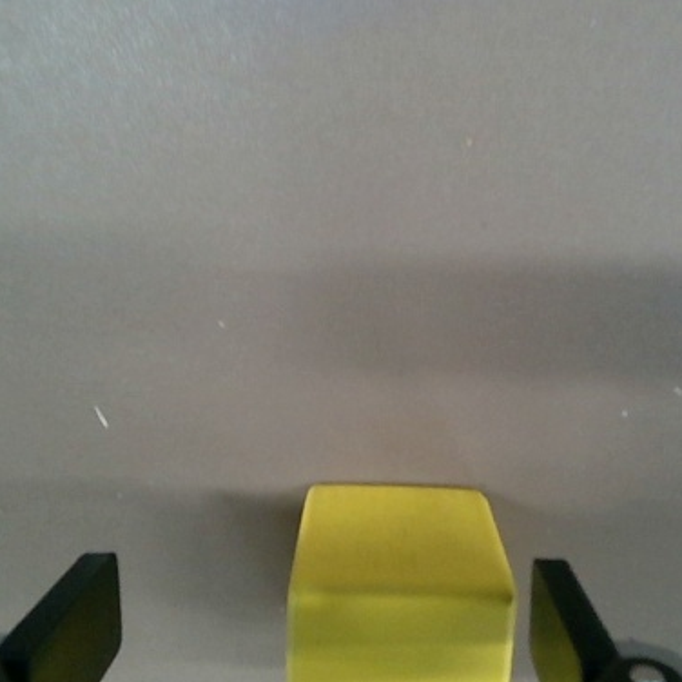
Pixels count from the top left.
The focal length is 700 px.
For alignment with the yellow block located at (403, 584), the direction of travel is right.
